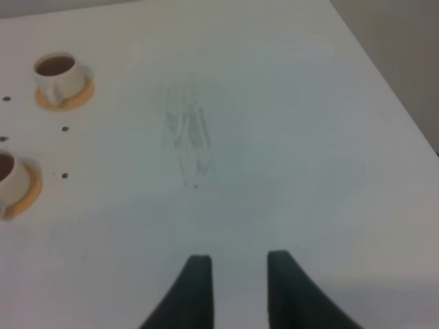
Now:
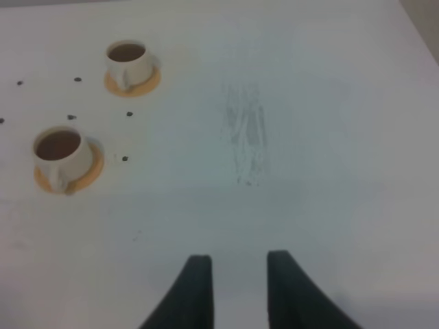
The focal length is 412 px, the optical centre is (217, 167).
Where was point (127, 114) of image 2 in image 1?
[63, 129]
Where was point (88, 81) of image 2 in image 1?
[17, 100]
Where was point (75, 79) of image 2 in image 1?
[3, 99]
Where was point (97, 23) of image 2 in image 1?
[22, 38]
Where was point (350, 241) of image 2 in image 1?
[298, 230]
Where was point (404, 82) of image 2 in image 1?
[333, 71]
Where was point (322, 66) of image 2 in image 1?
[255, 63]
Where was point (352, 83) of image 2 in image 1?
[285, 76]
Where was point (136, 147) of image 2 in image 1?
[76, 162]
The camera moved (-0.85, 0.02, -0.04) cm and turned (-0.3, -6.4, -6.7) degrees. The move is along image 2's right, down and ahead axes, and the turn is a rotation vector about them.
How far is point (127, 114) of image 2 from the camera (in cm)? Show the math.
In image 1: (63, 129)
Lens distortion: small
Without the rotation = (63, 129) rotated by (0.3, 6.4, 6.7) degrees = (119, 114)
Parallax in x = 119 − 127 = -8 px, too small to triangulate
Estimated depth ≈ 45.2 cm
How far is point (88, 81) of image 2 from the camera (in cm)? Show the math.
In image 1: (17, 100)
Lens distortion: small
Without the rotation = (17, 100) rotated by (0.3, 6.4, 6.7) degrees = (80, 82)
Parallax in x = 80 − 88 = -8 px, too small to triangulate
Estimated depth ≈ 49.1 cm
